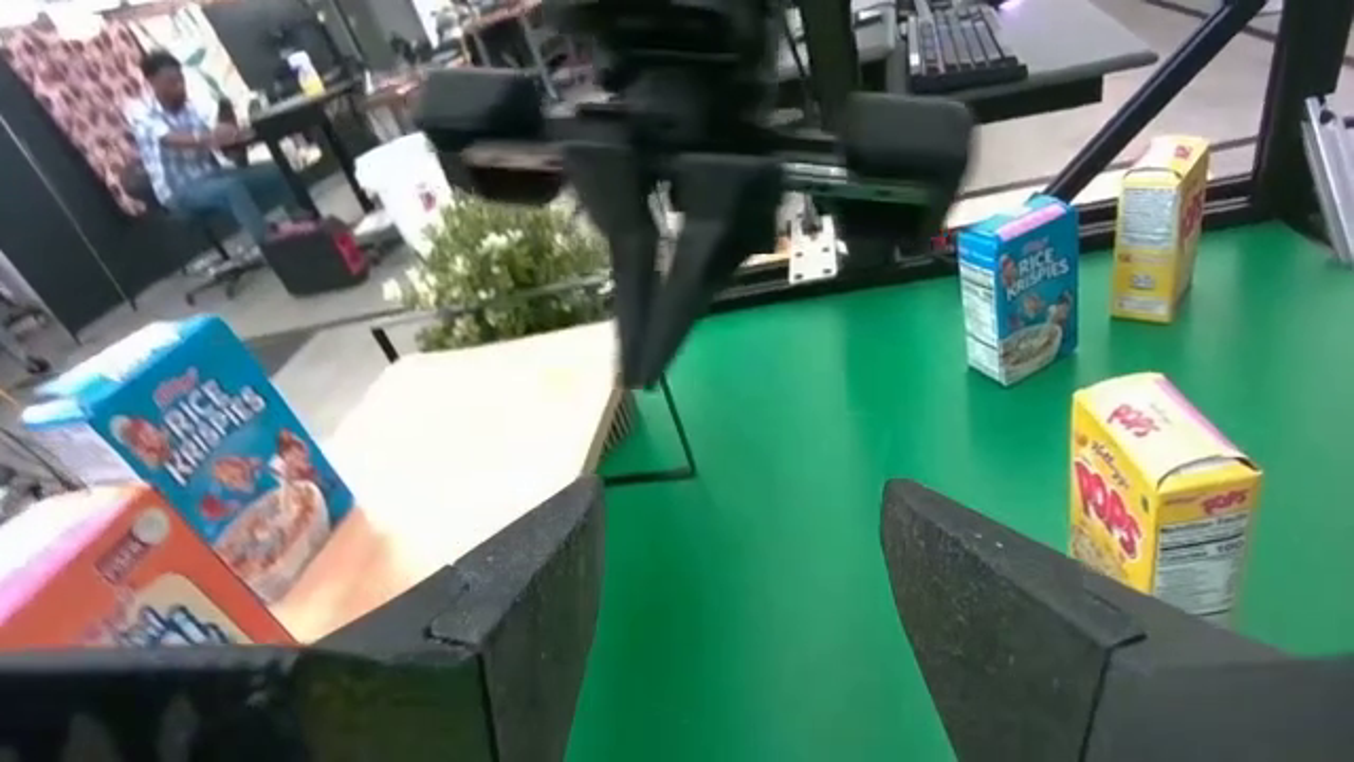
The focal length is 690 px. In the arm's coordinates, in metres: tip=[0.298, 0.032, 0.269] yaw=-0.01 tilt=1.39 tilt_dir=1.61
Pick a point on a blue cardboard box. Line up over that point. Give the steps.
Blue cardboard box: pixel (223, 466)
Going straight down, the gripper lands: below the image
Error right in the image ≈ -0.241 m
Error up in the image ≈ 0.161 m
Image right, in the arm's axes = (cos(yaw), sin(yaw)) = (cos(-0.01), sin(-0.01)) = (1.000, -0.010)
Image up, in the arm's axes = (-sin(yaw), cos(yaw)) = (0.010, 1.000)
Move = error right × image right + error up × image up = -0.241 × (1.000, -0.010) + 0.161 × (0.010, 1.000) = (-0.239, 0.163) m
Goal = tip + move = (0.298, 0.032) + (-0.239, 0.163) = (0.059, 0.195) m
Length of the move = √((-0.239)² + 0.163²) = 0.289 m
Lined up before the move (within 0.02 m)? 0.289 ≥ 0.02, so no
